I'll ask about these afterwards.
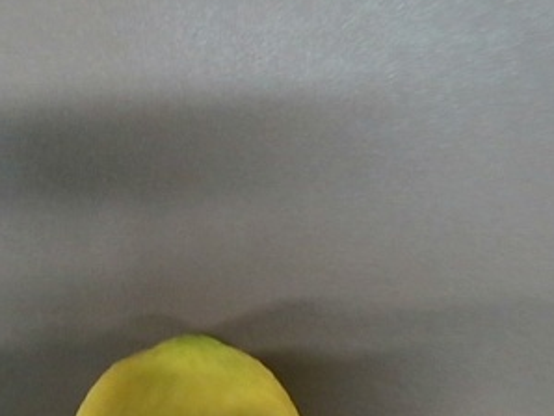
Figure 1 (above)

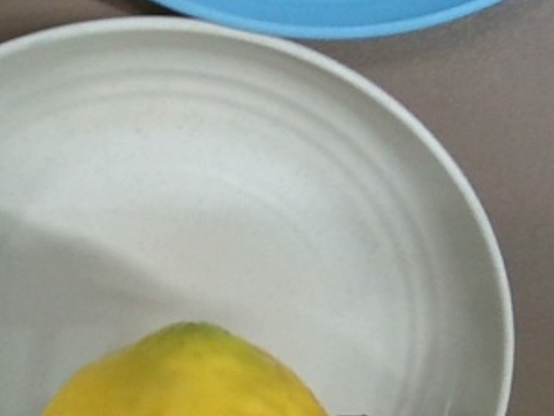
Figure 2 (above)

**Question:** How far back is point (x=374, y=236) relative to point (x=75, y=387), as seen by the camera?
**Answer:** about 8.3 centimetres

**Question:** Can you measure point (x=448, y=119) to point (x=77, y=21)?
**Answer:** about 10.7 centimetres

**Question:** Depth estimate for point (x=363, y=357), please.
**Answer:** about 23.1 centimetres

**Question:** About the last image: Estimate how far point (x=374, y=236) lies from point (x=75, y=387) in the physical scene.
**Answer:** about 10.9 centimetres

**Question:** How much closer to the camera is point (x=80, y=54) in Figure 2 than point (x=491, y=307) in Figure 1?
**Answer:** 3.0 centimetres

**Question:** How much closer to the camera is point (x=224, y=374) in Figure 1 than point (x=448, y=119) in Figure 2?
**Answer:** 3.3 centimetres

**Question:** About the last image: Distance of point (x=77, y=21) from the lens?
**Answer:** about 18.7 centimetres

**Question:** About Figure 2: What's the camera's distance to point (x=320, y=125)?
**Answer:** about 20.0 centimetres

